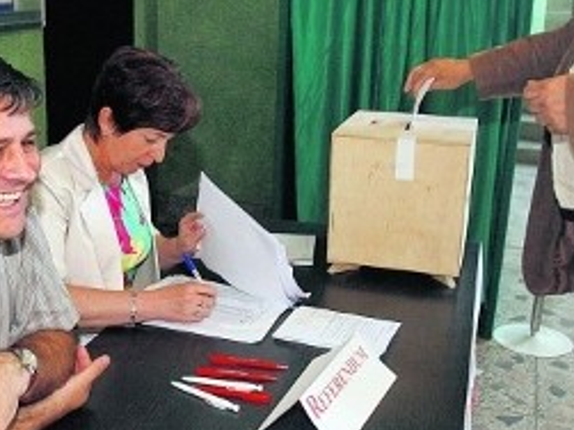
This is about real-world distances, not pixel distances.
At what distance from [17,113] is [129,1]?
7.92 feet

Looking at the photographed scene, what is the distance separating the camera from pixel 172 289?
151cm

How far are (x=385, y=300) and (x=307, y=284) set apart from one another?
17 cm

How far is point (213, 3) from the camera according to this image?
3.54m

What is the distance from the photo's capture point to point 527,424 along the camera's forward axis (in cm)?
267

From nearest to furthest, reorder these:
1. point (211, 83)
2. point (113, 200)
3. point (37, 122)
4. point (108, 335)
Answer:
point (108, 335), point (113, 200), point (37, 122), point (211, 83)

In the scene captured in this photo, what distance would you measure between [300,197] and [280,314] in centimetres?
162

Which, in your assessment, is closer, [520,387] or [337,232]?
[337,232]

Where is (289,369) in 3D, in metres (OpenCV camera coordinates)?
(0.00, 0.25, 1.35)

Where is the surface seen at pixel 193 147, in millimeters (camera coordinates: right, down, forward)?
(-439, -314, 3772)

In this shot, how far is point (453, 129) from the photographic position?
181cm

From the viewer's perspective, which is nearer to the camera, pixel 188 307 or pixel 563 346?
pixel 188 307

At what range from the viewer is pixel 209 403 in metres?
1.22

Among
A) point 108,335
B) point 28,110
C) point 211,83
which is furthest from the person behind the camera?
point 211,83

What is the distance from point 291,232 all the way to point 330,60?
4.06 ft

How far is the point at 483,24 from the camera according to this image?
2.88 meters

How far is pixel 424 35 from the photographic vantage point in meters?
2.94

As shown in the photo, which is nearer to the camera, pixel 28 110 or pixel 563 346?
pixel 28 110

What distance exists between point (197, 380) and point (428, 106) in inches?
79.2

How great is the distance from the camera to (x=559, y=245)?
1.73 m

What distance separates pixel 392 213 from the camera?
1.73 m

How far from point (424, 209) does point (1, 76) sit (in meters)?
0.92

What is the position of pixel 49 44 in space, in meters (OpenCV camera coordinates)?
(-0.88, -0.63, 2.94)
